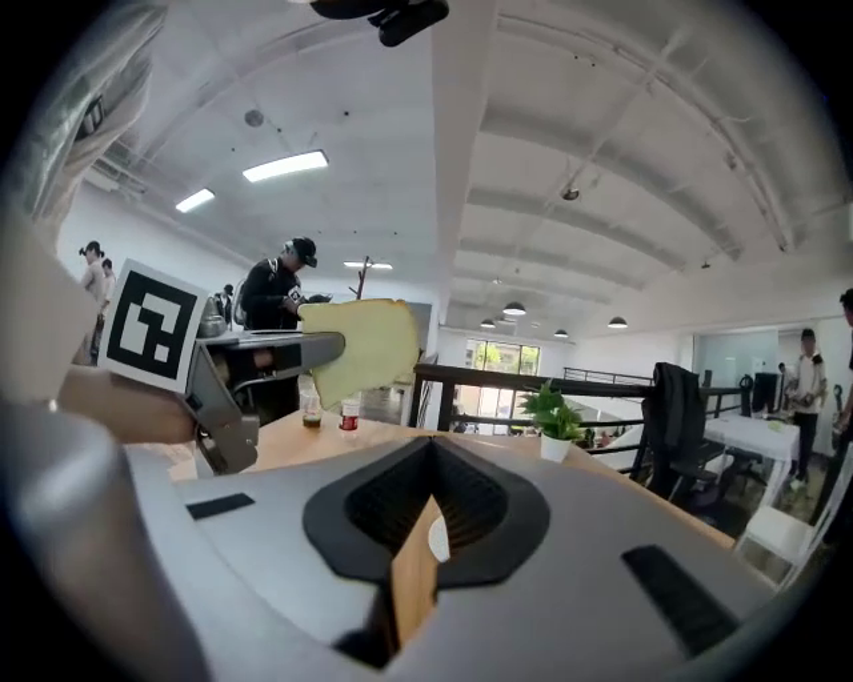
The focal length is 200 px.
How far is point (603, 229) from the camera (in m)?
2.877
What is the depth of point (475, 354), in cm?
744.3
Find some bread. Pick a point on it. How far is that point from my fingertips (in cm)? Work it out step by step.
Where the fingertips would meet: at (418, 433), depth ≈ 10.7 cm
Bread: at (356, 345), depth ≈ 19.8 cm
Forward = object depth - fingertip depth = 19.8 - 10.7 = 9.1 cm
Right of the fingertips ≈ -6.9 cm
Down from the fingertips ≈ -4.6 cm
Straight-line distance = sqrt(forward^2 + right^2 + down^2) = sqrt(9.1^2 + (-6.9)^2 + (-4.6)^2) = 12.3 cm
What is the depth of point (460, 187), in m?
1.139
